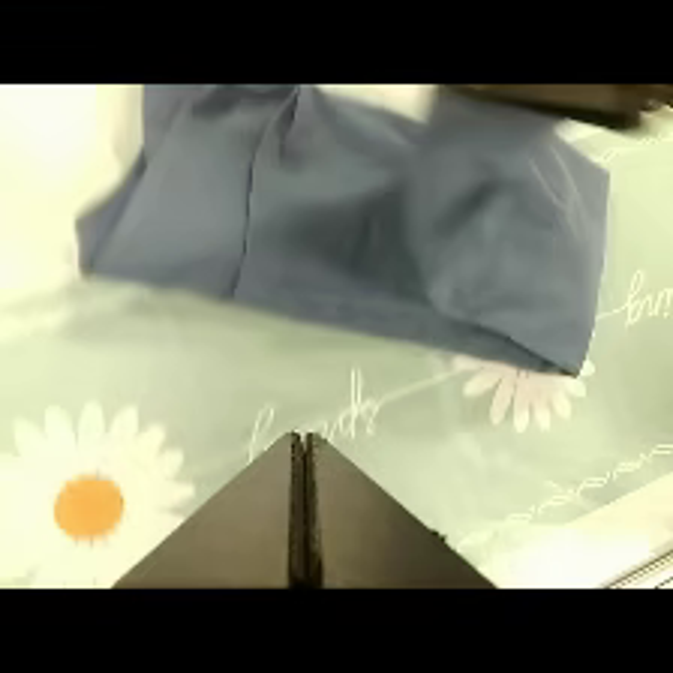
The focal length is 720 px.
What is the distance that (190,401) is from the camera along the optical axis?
0.427 meters

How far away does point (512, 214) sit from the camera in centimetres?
51.5

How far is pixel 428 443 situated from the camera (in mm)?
475

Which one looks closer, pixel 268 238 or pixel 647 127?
pixel 268 238

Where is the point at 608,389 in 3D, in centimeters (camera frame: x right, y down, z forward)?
(21.6, 3.0, 52.9)

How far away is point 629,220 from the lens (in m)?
0.550

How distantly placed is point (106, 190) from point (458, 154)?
0.240 metres

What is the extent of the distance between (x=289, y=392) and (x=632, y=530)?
278 mm

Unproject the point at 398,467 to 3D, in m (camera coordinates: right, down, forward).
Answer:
(0.054, 0.077, 0.466)

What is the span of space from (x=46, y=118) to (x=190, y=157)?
0.084 metres

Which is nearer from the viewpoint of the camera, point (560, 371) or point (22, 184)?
point (22, 184)

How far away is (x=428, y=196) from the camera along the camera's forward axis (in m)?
0.494

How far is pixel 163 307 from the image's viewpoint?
428 millimetres

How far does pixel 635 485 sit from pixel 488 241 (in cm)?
21.0

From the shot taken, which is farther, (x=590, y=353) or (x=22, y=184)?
(x=590, y=353)

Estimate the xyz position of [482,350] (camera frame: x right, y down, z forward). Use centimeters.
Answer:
(11.6, 0.1, 49.6)

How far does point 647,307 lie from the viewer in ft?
1.800

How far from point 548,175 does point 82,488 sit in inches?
15.15

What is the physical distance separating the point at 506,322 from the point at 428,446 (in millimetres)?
105

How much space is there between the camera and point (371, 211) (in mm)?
478

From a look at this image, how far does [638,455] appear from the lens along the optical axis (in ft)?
1.748
